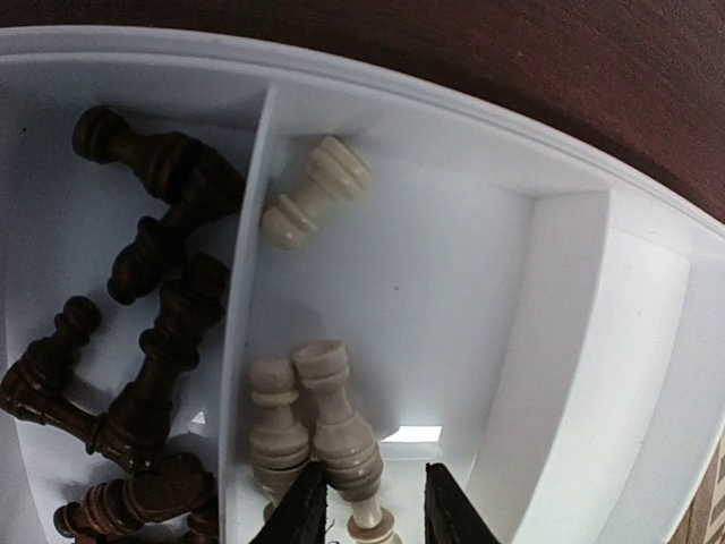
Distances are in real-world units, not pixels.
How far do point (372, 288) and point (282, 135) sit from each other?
0.046 meters

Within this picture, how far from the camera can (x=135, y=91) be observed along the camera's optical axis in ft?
0.208

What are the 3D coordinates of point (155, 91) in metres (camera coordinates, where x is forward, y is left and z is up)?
(0.064, 0.046, 0.040)

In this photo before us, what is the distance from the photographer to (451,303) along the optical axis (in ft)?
0.351

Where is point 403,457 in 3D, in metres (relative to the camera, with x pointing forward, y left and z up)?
(0.111, -0.009, -0.054)

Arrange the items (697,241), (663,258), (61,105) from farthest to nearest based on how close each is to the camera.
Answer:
(663,258) > (697,241) > (61,105)

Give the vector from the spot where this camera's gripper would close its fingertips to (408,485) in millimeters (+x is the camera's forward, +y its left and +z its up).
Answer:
(20, -10, -13)

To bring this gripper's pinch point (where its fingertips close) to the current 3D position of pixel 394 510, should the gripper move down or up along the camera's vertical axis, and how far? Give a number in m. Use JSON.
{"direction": "down", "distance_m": 0.024}

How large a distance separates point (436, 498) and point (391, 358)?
0.136 feet

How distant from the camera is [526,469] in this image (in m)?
0.094

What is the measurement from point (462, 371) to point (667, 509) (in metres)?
0.129

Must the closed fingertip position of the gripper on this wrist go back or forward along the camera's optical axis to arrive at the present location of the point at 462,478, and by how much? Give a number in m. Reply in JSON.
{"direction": "forward", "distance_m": 0.025}

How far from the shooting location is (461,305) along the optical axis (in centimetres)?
10.8

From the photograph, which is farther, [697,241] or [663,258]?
[663,258]

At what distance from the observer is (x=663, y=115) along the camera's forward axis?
12.5 cm

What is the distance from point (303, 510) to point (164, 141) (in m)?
0.084

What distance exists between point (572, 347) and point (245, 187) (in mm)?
89

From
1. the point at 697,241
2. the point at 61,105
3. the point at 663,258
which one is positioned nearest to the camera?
the point at 61,105

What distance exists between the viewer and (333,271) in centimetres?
9.8

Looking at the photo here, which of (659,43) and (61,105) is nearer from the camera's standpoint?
(61,105)

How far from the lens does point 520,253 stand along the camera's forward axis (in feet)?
0.361

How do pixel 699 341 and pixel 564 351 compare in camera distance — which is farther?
pixel 699 341

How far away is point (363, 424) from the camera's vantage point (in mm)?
92

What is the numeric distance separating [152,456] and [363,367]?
6.4 centimetres

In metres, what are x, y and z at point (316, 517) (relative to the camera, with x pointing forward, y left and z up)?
(0.077, 0.013, -0.055)

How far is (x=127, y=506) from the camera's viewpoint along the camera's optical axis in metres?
0.079

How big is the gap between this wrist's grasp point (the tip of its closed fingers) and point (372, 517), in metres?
0.016
